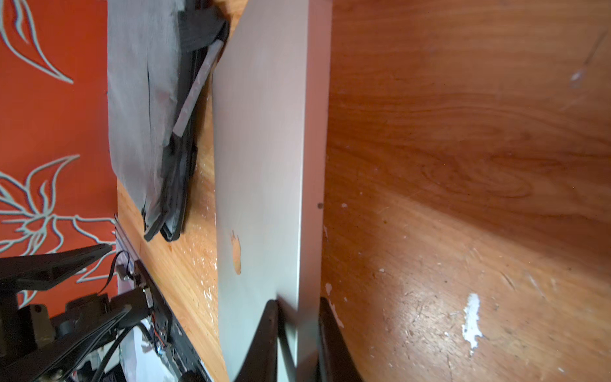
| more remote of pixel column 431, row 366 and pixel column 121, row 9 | pixel column 121, row 9 |
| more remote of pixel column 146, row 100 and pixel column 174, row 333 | pixel column 174, row 333 |
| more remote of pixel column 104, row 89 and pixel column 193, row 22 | pixel column 104, row 89 |
